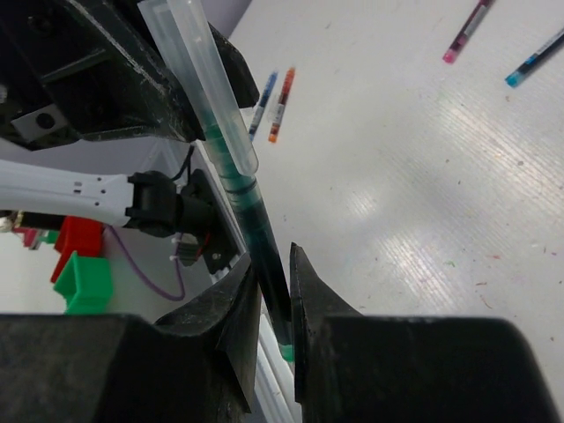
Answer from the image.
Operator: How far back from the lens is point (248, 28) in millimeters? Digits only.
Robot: 625
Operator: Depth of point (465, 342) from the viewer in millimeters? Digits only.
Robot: 33
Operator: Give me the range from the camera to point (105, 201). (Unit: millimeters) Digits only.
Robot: 453
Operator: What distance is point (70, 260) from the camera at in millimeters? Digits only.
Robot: 809
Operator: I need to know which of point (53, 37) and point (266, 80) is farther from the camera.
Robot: point (266, 80)
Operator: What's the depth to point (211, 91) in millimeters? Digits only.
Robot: 78
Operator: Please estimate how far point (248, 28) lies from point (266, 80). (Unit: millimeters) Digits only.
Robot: 137
